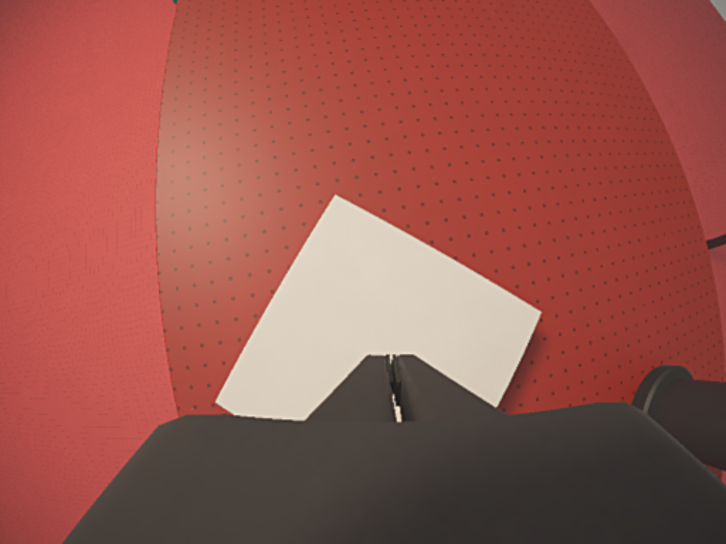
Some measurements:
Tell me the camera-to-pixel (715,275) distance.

1124 mm

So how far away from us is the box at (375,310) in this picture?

205 mm

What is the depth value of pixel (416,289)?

208 mm

